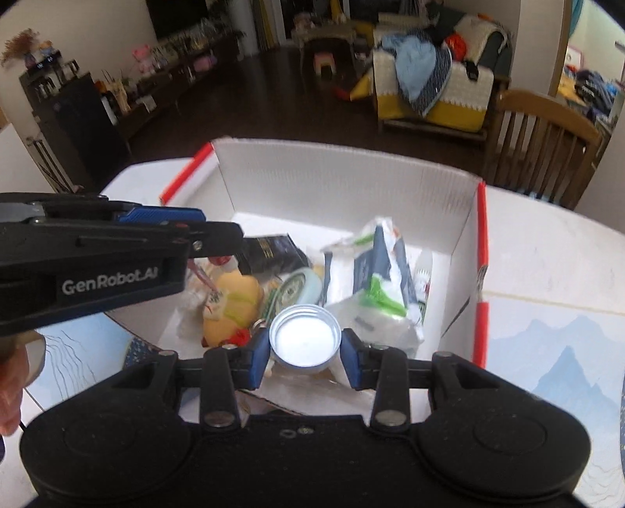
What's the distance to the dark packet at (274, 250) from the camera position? 0.279 meters
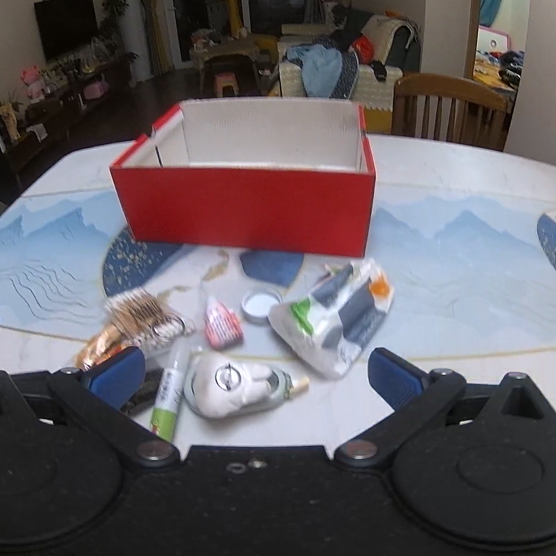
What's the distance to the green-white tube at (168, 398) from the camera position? 0.246 meters
